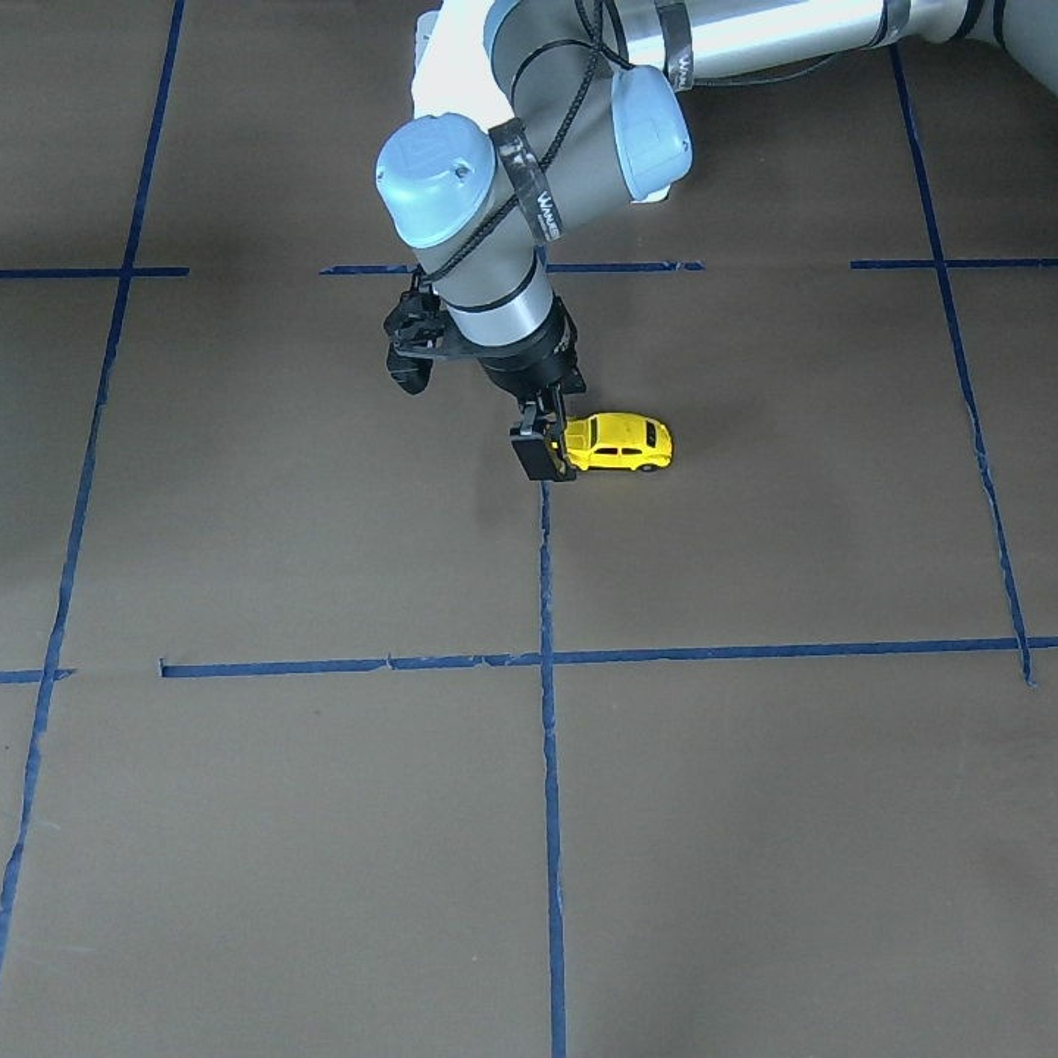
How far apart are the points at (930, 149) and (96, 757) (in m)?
0.98
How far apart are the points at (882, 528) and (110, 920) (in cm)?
68.6
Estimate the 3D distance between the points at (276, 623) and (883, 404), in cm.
57.8
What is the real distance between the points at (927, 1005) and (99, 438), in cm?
82.0
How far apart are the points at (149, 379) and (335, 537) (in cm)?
23.8
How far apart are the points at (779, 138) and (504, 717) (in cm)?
67.7
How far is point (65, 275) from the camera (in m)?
0.97
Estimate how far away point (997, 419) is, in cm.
95.2
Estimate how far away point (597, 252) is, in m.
1.01
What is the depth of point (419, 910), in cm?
75.1
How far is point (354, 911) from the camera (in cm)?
74.9
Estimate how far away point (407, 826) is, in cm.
77.5
